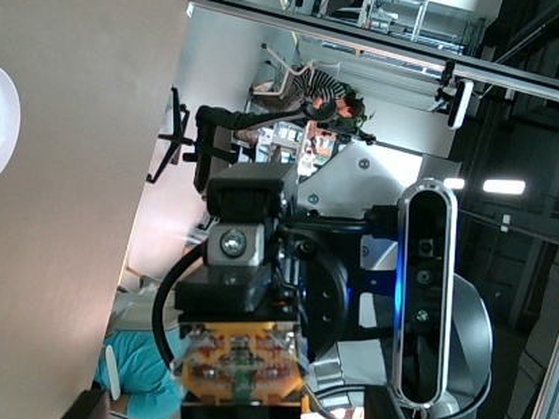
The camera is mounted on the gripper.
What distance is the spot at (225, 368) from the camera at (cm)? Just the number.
24.5
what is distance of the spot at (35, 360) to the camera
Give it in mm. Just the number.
1113
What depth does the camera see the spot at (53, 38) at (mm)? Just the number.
856
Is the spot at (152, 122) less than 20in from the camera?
no
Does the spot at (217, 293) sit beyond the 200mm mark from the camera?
yes
